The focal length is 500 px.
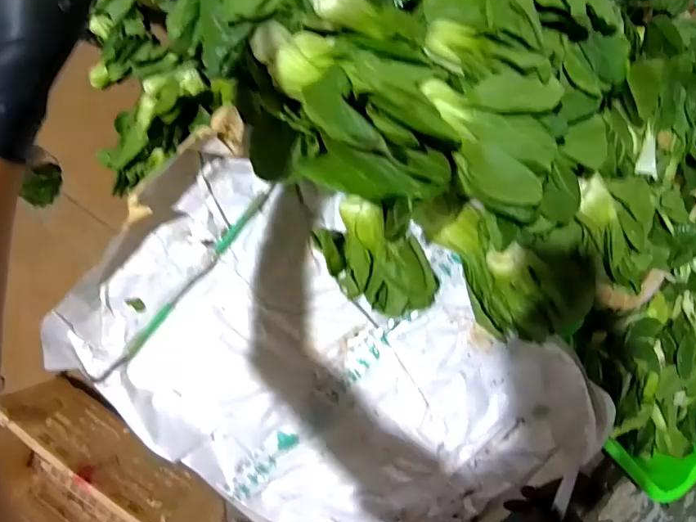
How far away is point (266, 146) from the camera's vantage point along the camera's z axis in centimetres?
53.0

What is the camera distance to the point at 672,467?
0.782m

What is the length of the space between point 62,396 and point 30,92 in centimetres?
118.4

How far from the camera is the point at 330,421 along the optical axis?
67.6 cm

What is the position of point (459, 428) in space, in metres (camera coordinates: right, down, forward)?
(0.156, 0.226, 0.652)

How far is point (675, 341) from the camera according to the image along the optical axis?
800 millimetres

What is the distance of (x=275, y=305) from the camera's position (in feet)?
2.164

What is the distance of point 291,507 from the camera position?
2.227 feet

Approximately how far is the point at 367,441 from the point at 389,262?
25.6cm

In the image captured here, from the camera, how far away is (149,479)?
112.1cm

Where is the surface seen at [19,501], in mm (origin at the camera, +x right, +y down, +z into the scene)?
(-919, 667, 1075)

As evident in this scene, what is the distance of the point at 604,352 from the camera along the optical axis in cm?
82.3

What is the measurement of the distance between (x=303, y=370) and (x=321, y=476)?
0.161 m

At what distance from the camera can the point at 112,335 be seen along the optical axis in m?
0.676

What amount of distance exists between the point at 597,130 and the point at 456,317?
1.005 feet

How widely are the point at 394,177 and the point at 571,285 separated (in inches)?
12.13

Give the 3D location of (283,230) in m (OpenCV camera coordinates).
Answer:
(-0.084, -0.041, 0.655)

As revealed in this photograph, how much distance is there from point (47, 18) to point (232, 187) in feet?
1.473
